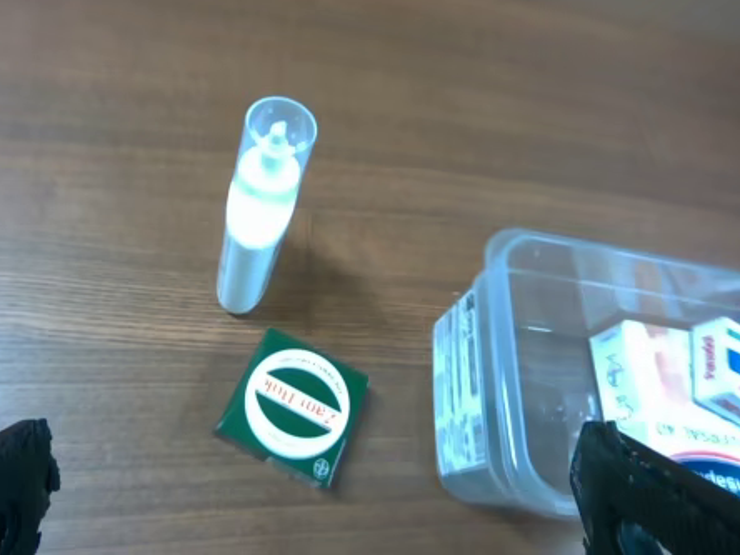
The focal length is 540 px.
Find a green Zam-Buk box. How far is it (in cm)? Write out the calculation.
Position in the image: (290, 415)
Endpoints: (240, 380), (349, 434)
Size in the image = sqrt((349 - 240)**2 + (434 - 380)**2) = 122 px
Physical size ~ 6.4 cm
Depth = focal length * physical size / size in the image = 540 * 6.4 / 122 = 28.3 cm
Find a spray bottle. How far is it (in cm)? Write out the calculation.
Position in the image: (279, 132)
Endpoints: (229, 198), (292, 213)
Size in the image = sqrt((292 - 229)**2 + (213 - 198)**2) = 65 px
Physical size ~ 2.9 cm
Depth = focal length * physical size / size in the image = 540 * 2.9 / 65 = 24.1 cm
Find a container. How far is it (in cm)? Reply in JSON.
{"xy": [560, 287], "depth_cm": 31.8}
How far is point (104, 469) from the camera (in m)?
0.272
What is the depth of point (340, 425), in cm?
28.5
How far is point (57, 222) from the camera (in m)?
0.329
